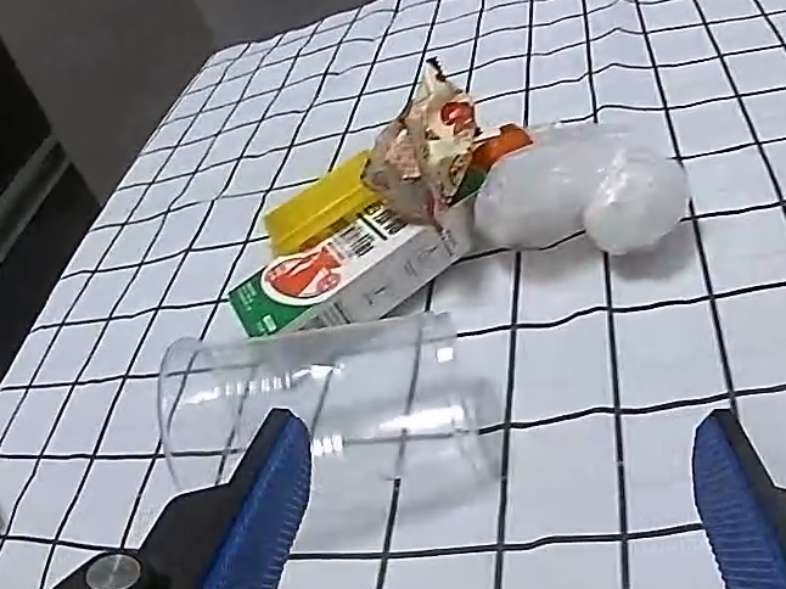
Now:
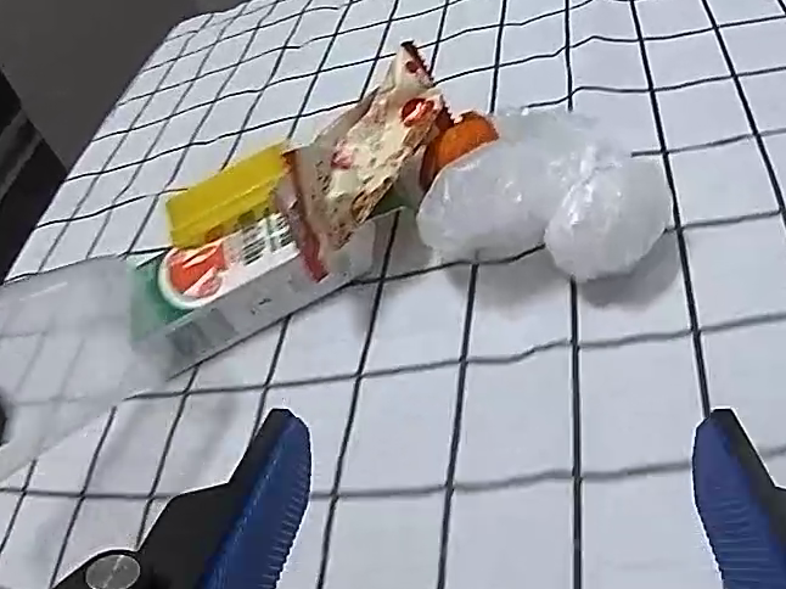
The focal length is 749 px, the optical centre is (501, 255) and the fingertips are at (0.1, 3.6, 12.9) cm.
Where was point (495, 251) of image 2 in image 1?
[538, 236]
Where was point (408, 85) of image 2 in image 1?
[441, 91]
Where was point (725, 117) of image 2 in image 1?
[731, 129]
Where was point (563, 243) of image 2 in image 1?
[601, 220]
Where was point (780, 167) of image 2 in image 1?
[779, 169]
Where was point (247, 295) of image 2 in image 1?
[364, 285]
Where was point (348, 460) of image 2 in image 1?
[413, 418]
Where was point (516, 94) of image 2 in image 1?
[547, 112]
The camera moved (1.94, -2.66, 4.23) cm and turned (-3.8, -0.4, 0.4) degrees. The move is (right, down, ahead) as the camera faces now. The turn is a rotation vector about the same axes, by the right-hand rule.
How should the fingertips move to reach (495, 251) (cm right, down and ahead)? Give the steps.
Match in image 1: (538, 236)
Lens distortion: small
Without the rotation = (538, 236) rotated by (3.8, 0.4, -0.4) degrees = (543, 186)
Parallax in y = 186 - 251 = -65 px
Pixels from centre = 186 - 255 = -69 px
Depth = (focal length × move down - pixels from centre × move ahead) / parallax = (749 × (-2.66) - (-69) × 4.23) / (-65) = (-1992.34 - (-291.87)) / (-65) = -1700.47 / (-65) = 26.2 cm
Right of the camera = (x - centre x) × depth / focal length = (495 - 501) × 26.2 / 749 = -0.2 cm
Down from the camera = (y - centre y) × depth / focal length = (251 - 255) × 26.2 / 749 = -0.1 cm
Offset = (right, down, depth) - fingertips = (-0.2, -0.1, 26.2) - (0.1, 3.6, 12.9) = (-0.3, -3.7, 13.3) cm
If I closed now, would that point be between the fingertips? no
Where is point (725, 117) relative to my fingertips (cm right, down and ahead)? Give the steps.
Match in image 1: (731, 129)
Lens distortion: small
Without the rotation = (731, 129) rotated by (3.8, 0.4, -0.4) degrees = (739, 75)
Parallax in y = 75 - 117 = -42 px
Pixels from centre = 75 - 255 = -180 px
Depth = (focal length × move down - pixels from centre × move ahead) / parallax = (749 × (-2.66) - (-180) × 4.23) / (-42) = (-1992.34 - (-761.4)) / (-42) = -1230.94 / (-42) = 29.3 cm
Right of the camera ≈ 9.2 cm
Down from the camera ≈ -5.7 cm
Offset = (right, down, depth) - fingertips = (9.2, -5.7, 29.3) - (0.1, 3.6, 12.9) = (9.1, -9.3, 16.4) cm
If I closed now, would that point be between the fingertips? no
